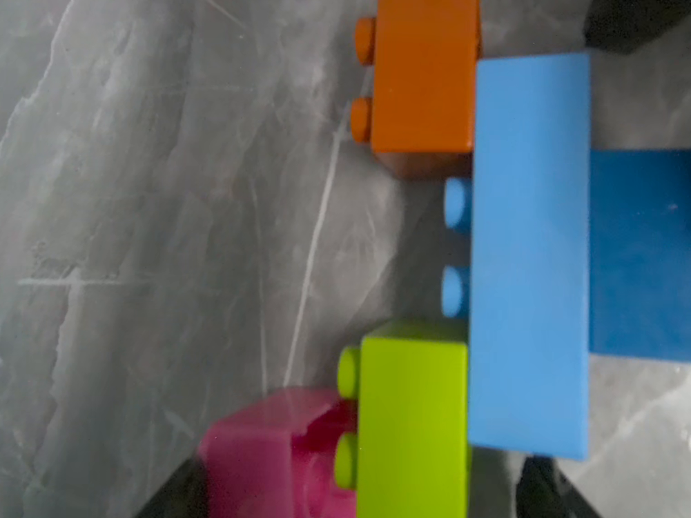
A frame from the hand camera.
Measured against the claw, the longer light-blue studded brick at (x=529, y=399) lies right.
